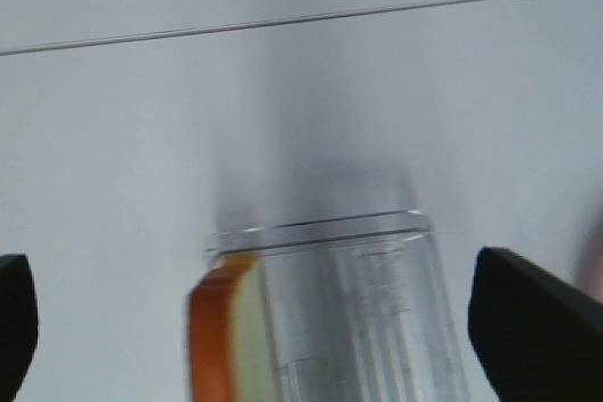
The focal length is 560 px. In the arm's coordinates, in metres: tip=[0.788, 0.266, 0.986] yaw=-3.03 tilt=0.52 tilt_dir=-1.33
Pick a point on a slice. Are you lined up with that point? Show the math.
Slice: at (235, 393)
Where the gripper would land: (272, 250)
Error right in the image ≈ -0.013 m
Error up in the image ≈ -0.057 m
Image right, in the arm's axes = (cos(yaw), sin(yaw)) = (cos(-3.03), sin(-3.03)) = (-0.994, -0.111)
Image up, in the arm's axes = (-sin(yaw), cos(yaw)) = (0.111, -0.994)
Move = error right × image right + error up × image up = -0.013 × (-0.994, -0.111) + (-0.057) × (0.111, -0.994) = (0.007, 0.058) m
Goal = tip + move = (0.788, 0.266) + (0.007, 0.058) = (0.795, 0.324) m
Length of the move = √(0.007² + 0.058²) = 0.058 m
Lined up (within 0.02 m)? 0.058 ≥ 0.02, so no
